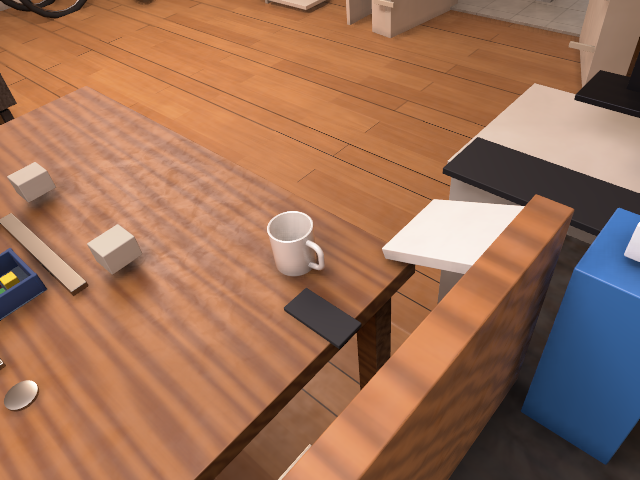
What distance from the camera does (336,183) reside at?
2.44 metres

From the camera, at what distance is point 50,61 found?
375.5cm

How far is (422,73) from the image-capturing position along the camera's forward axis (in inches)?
123.39

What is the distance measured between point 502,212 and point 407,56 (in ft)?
8.69

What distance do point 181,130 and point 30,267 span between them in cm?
197.4

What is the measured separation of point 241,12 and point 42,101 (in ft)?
5.53

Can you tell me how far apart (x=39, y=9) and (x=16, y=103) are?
67.72 inches

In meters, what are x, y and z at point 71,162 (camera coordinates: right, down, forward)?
(-0.638, -0.199, 1.326)

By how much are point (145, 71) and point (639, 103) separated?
3.14 meters

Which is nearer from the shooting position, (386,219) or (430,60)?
(386,219)

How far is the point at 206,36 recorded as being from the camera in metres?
3.83

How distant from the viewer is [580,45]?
2.69 metres

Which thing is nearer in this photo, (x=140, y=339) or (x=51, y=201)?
(x=140, y=339)

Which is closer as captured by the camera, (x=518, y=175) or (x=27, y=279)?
(x=27, y=279)

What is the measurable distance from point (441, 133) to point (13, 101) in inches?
97.19

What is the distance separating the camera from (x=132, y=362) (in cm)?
86.9

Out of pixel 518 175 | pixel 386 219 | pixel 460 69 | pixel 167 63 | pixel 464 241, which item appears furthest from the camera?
pixel 167 63

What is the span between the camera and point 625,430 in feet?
1.85

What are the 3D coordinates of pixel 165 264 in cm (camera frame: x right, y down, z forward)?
(-30.8, 4.9, 103.0)

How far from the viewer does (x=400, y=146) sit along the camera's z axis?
2.61 metres

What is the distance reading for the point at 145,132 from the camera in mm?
1401

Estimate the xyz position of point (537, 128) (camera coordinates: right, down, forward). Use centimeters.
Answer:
(56.8, -29.1, 134.9)

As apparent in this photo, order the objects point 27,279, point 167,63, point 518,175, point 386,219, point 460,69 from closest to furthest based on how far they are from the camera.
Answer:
point 27,279 → point 518,175 → point 386,219 → point 460,69 → point 167,63
